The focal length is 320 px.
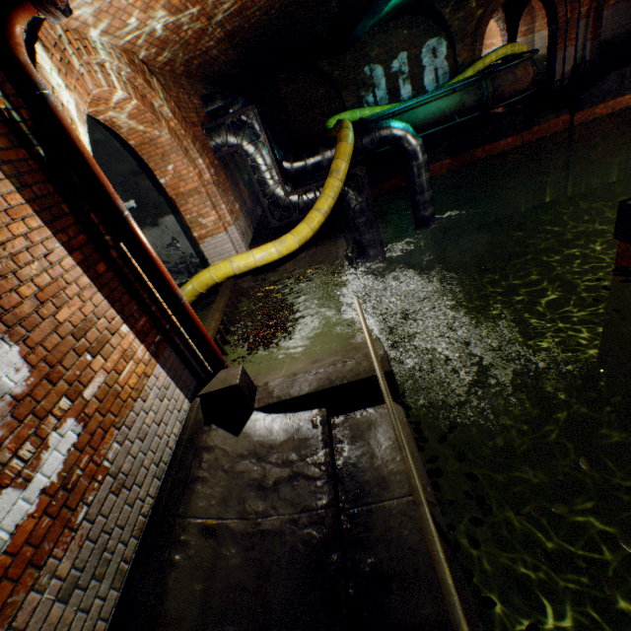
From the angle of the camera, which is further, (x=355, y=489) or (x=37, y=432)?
(x=355, y=489)

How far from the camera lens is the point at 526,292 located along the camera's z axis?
1223 cm

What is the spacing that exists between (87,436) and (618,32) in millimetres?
27640

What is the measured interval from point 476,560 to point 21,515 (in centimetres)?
707

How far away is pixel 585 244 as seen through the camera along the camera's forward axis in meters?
13.2

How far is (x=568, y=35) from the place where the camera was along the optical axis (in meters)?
13.5

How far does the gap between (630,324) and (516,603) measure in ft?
17.9

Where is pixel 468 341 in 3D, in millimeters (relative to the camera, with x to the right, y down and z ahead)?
(5410, 922, 11133)

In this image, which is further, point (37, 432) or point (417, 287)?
point (417, 287)

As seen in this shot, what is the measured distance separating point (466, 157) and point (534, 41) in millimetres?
17173

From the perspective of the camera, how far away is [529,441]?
7.59 metres

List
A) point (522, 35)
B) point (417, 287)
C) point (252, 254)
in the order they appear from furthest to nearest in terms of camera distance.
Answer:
point (522, 35)
point (417, 287)
point (252, 254)

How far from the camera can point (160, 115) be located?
5.31 m

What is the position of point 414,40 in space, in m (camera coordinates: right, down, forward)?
(4.21, -11.65, 13.39)

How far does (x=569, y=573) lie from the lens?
5625 mm

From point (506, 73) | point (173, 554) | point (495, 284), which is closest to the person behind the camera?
point (173, 554)

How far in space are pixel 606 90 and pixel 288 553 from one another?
19126 mm

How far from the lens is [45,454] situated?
2.02 m

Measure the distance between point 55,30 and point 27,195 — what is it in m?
2.09

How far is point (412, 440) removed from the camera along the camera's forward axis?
3.17 meters

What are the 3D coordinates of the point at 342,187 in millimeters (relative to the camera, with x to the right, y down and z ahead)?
(704, -3313, 8188)

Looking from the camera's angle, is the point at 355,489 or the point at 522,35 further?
the point at 522,35

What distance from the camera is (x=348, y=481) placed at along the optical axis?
3.04m
